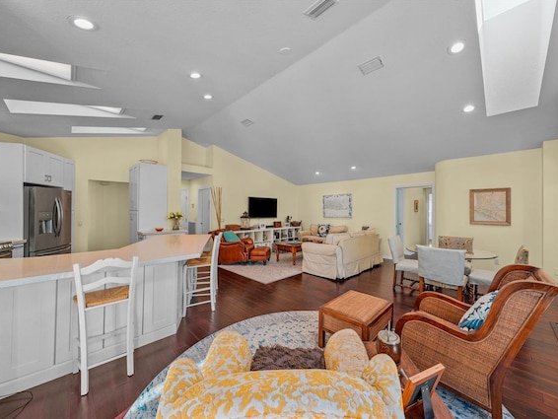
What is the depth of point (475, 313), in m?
1.671
